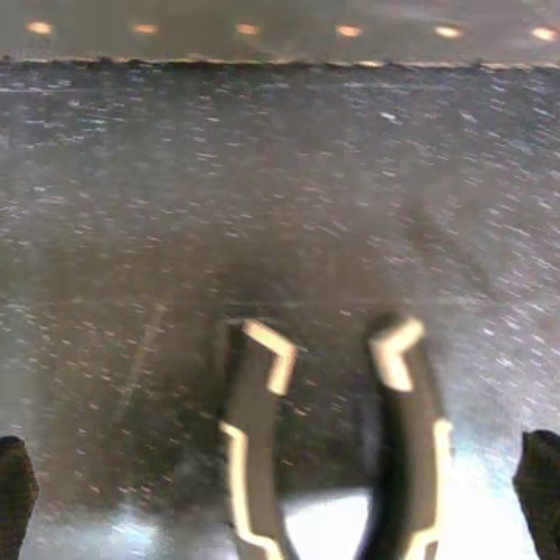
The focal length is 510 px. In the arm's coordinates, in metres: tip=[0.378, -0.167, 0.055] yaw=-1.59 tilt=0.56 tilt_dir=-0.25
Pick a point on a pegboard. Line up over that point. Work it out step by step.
Pegboard: pixel (347, 31)
Going straight down, the gripper lands at: (256, 438)
Offset right in the image ≈ 0.022 m
Offset up in the image ≈ 0.104 m
Image right, in the arm's axes = (cos(yaw), sin(yaw)) = (cos(-1.59), sin(-1.59)) = (-0.019, -1.000)
Image up, in the arm's axes = (-sin(yaw), cos(yaw)) = (1.000, -0.019)
Move = offset right × image right + offset up × image up = 0.022 × (-0.019, -1.000) + 0.104 × (1.000, -0.019) = (0.104, -0.024) m
Target = tip + move = (0.378, -0.167) + (0.104, -0.024) = (0.482, -0.191) m
Length of the move = √(0.104² + (-0.024)²) = 0.107 m
Lined up already (within 0.02 m)? 0.107 ≥ 0.02, so no
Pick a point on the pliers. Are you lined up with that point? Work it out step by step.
Pliers: pixel (403, 537)
Going straight down, the gripper lands at: (256, 438)
Offset right in the image ≈ 0.037 m
Offset up in the image ≈ -0.024 m
Image right, in the arm's axes = (cos(yaw), sin(yaw)) = (cos(-1.59), sin(-1.59)) = (-0.019, -1.000)
Image up, in the arm's axes = (-sin(yaw), cos(yaw)) = (1.000, -0.019)
Move = offset right × image right + offset up × image up = 0.037 × (-0.019, -1.000) + (-0.024) × (1.000, -0.019) = (-0.025, -0.037) m
Target = tip + move = (0.378, -0.167) + (-0.025, -0.037) = (0.353, -0.204) m
Length of the move = √((-0.025)² + (-0.037)²) = 0.045 m
Lined up (within 0.02 m)? 0.045 ≥ 0.02, so no
